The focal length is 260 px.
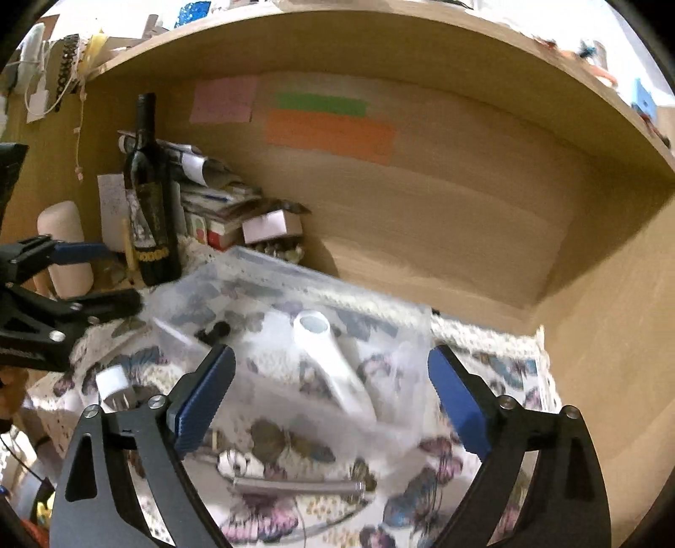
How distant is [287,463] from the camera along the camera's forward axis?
0.178m

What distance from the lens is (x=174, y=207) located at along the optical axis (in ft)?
1.059

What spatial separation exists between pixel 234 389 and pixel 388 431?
15.7 centimetres

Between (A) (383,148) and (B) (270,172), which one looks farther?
(B) (270,172)

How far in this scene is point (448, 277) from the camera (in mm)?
396

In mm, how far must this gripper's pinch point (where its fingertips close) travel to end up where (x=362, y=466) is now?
141

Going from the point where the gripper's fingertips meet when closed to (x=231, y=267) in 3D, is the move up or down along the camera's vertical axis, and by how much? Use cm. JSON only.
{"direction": "up", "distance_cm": 5.5}

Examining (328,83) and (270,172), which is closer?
(328,83)

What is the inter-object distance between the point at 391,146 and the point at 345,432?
35.9 cm

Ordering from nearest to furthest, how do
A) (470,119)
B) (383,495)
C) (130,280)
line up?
1. (383,495)
2. (470,119)
3. (130,280)

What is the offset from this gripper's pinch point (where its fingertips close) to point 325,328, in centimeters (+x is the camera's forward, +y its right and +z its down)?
(15.0, -0.8, 1.6)

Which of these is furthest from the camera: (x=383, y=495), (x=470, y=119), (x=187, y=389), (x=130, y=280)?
(x=130, y=280)

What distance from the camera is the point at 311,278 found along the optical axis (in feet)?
1.042

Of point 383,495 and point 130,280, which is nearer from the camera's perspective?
point 383,495

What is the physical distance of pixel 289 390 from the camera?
243 millimetres

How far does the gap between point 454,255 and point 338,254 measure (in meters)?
0.190

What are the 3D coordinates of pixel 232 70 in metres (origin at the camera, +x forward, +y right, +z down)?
(0.300, -0.163, -0.344)

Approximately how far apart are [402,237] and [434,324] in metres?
0.141

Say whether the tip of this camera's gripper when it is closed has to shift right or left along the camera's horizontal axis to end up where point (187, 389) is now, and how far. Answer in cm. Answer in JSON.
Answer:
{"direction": "left", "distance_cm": 4.7}

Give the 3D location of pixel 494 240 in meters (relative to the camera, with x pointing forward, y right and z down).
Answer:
(0.343, 0.251, -0.061)

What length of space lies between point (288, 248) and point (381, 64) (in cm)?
29.4

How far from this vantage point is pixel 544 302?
32.1 cm

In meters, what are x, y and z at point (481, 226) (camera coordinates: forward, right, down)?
(0.340, 0.225, -0.081)

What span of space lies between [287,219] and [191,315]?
19.1 cm

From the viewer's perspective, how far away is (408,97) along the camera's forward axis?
284mm

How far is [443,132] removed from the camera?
0.295 metres

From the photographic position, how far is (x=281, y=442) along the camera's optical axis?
0.194 metres
